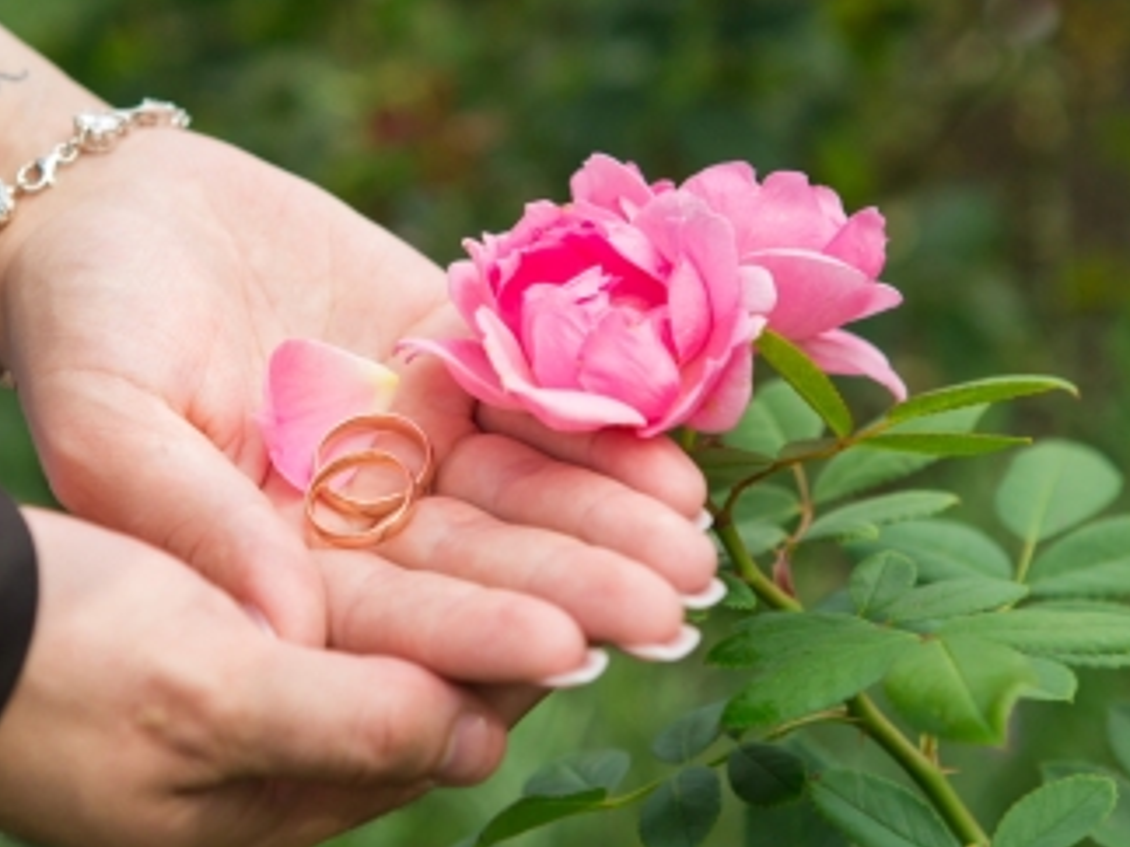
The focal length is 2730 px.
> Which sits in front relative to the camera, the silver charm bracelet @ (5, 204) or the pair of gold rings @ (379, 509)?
The pair of gold rings
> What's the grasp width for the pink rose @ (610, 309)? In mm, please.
About 62 millimetres
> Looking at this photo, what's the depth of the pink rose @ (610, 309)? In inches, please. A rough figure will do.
About 18 inches
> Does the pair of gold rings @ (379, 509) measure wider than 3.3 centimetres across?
No
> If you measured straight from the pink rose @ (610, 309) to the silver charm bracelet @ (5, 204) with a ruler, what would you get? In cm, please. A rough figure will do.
About 19 centimetres
